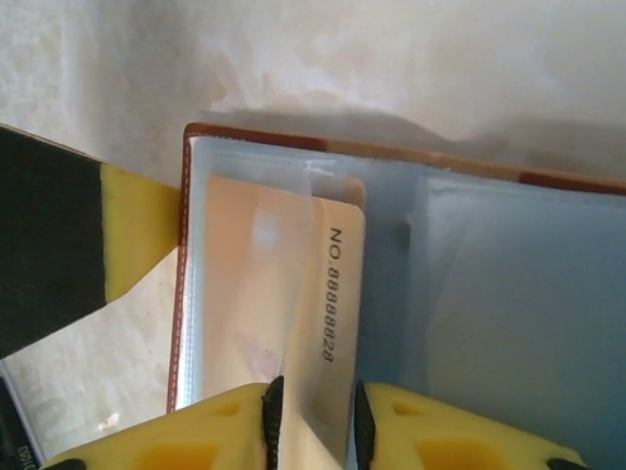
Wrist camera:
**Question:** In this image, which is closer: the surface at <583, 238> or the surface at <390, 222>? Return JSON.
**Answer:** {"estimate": "surface at <583, 238>"}

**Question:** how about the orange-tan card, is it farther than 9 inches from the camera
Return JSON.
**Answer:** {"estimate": false}

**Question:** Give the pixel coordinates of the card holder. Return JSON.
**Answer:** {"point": [568, 329]}

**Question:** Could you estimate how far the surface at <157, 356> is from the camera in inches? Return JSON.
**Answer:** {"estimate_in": 7.2}

